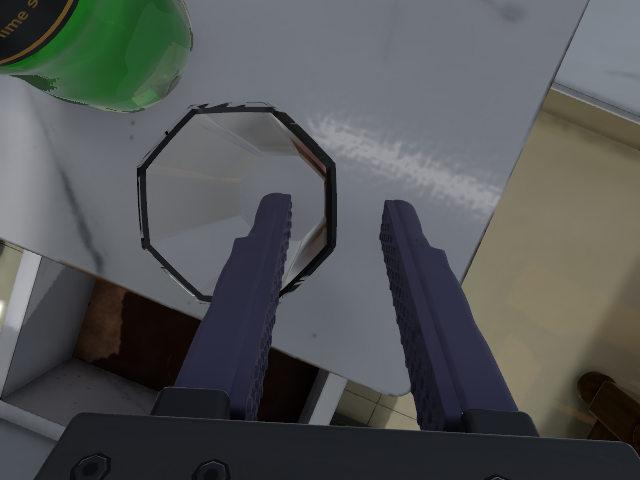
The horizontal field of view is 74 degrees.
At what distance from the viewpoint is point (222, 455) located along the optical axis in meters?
0.056

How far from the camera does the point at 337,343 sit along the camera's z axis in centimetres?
28.4

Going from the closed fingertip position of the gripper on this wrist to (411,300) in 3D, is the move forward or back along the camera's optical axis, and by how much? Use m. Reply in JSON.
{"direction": "back", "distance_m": 0.059}

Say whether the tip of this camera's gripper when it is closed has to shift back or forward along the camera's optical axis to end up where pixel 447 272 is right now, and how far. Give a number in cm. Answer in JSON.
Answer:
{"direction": "back", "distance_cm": 4.9}

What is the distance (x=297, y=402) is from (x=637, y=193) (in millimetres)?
698

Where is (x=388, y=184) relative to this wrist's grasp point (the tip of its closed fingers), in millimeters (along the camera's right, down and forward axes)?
(37, -26, 101)

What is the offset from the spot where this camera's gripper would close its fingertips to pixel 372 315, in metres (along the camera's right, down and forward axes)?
(0.028, 0.059, 0.112)

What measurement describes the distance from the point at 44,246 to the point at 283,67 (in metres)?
0.202

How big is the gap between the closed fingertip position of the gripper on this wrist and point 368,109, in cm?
12.2

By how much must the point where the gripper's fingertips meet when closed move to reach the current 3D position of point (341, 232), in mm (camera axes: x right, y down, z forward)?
(7, 5, 107)

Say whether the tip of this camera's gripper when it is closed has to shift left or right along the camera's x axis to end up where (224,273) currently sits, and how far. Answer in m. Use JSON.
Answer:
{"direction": "left", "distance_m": 0.032}

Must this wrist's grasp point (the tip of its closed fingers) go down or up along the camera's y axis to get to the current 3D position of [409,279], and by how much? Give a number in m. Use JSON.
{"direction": "down", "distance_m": 0.020}

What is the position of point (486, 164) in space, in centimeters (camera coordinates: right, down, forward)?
(10.3, -4.7, 26.3)

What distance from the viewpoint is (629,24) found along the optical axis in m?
0.434

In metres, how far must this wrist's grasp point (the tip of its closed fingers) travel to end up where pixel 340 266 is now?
0.113

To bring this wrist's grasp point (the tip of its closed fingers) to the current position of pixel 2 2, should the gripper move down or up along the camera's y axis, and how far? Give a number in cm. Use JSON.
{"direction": "up", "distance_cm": 6.5}

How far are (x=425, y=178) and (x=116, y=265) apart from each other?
0.213 metres

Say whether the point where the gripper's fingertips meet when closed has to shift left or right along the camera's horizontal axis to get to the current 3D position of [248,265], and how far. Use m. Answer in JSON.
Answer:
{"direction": "left", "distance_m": 0.026}

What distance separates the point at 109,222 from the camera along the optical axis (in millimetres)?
285

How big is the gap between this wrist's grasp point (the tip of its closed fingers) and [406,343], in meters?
0.071
